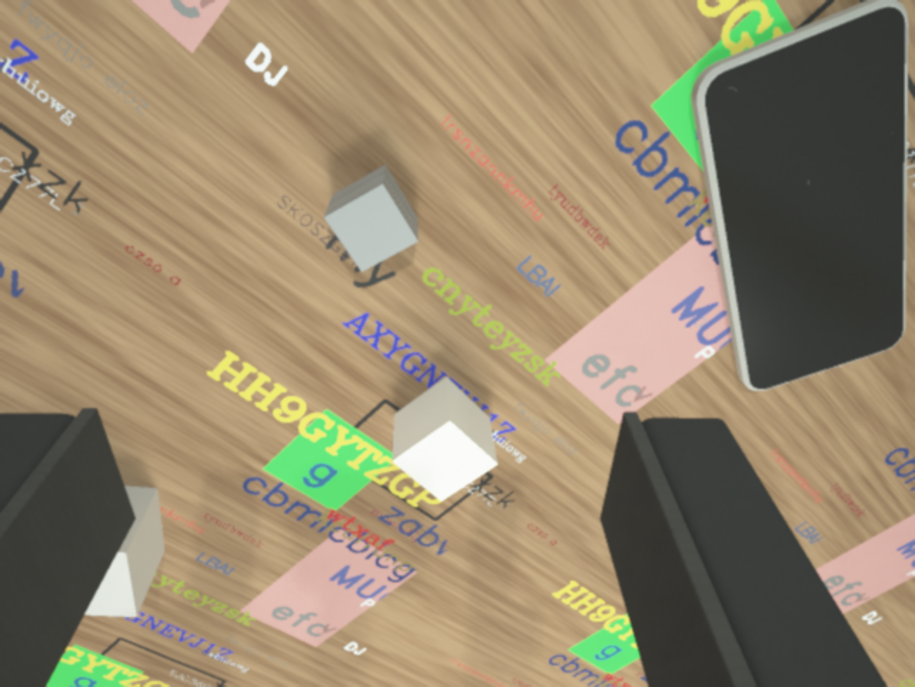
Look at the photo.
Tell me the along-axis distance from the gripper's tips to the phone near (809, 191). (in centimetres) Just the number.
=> 14.7
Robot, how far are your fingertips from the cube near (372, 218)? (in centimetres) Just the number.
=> 12.7
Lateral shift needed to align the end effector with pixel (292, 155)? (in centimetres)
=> left 4.0
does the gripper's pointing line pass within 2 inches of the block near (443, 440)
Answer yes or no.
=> No.
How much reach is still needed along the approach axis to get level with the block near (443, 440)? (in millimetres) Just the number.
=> 118
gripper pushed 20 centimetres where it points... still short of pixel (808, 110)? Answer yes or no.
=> No.
